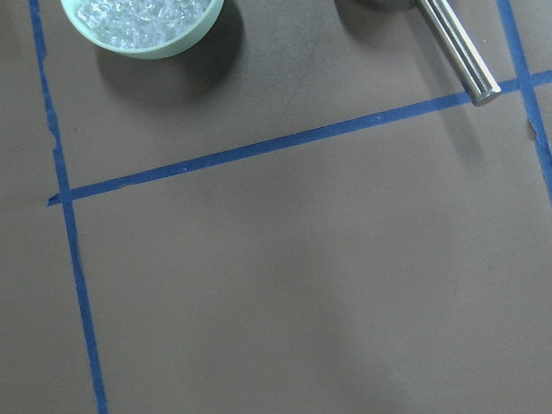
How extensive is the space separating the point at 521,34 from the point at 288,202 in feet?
0.76

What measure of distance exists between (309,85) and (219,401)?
275mm

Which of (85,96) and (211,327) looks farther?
(85,96)

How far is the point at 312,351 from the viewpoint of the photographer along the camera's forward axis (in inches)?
13.36

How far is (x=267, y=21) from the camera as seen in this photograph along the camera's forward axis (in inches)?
14.03

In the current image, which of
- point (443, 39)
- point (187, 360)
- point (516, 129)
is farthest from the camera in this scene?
point (187, 360)

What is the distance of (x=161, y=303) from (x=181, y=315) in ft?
0.07

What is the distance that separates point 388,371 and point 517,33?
29.0 centimetres

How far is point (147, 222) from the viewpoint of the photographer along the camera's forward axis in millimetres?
363

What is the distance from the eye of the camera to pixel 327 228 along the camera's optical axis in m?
0.34

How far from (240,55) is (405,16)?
141mm

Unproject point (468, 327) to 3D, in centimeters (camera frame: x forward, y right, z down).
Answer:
(32.4, 15.1, 9.5)

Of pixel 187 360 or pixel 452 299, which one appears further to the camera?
pixel 187 360

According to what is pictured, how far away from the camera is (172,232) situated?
359 mm

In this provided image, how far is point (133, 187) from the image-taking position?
0.37 meters

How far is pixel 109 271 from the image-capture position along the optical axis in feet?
1.20

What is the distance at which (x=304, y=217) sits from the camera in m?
0.34

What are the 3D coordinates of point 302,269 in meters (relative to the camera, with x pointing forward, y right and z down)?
(0.343, 0.022, 0.052)

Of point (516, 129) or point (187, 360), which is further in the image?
point (187, 360)

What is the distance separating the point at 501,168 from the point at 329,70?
16.0 cm

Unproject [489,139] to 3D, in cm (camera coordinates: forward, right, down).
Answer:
(32.8, 17.0, -5.4)

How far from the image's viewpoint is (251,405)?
344 millimetres

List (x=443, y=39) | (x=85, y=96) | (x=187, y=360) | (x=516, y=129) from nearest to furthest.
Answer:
(x=443, y=39), (x=516, y=129), (x=187, y=360), (x=85, y=96)
